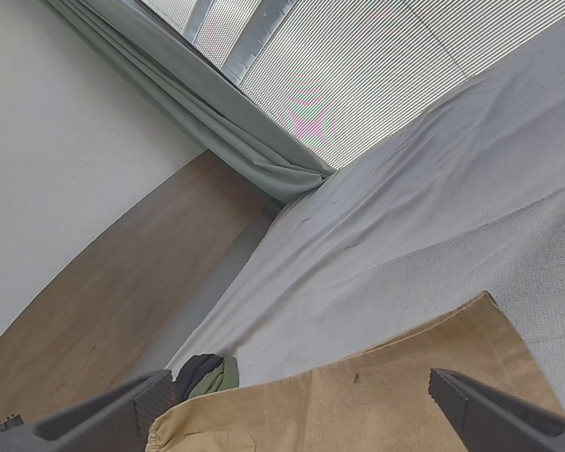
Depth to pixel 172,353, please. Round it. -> Approx. 86 cm
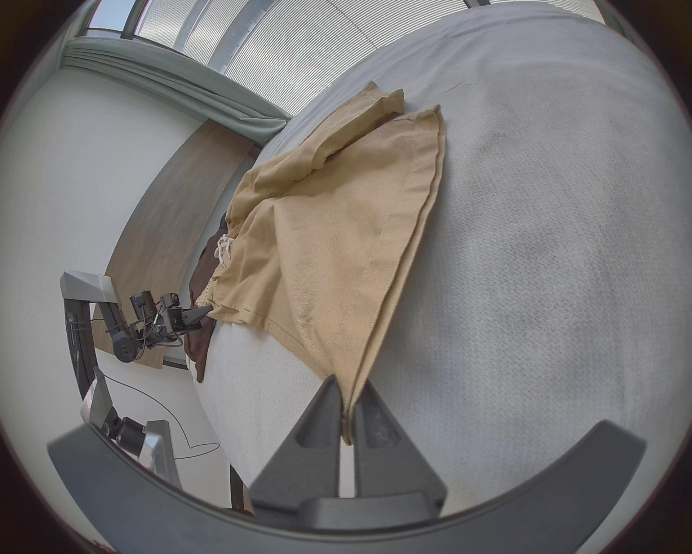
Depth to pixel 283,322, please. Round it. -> Approx. 17 cm
